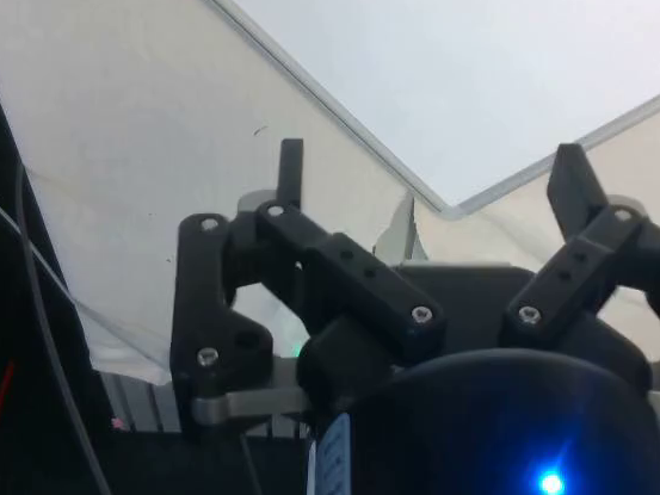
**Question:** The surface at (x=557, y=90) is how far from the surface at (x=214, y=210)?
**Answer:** 13.5 inches

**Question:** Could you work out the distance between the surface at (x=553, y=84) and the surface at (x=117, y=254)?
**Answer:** 18.6 inches

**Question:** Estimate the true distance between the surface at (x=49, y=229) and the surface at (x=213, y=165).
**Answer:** 8.0 inches

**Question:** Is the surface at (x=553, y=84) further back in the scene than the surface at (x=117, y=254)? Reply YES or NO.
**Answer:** NO

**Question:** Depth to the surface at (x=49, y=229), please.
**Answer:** 29.9 inches

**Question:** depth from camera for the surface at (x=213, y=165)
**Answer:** 26.9 inches

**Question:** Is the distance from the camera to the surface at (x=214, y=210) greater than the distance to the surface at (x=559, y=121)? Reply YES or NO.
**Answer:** YES

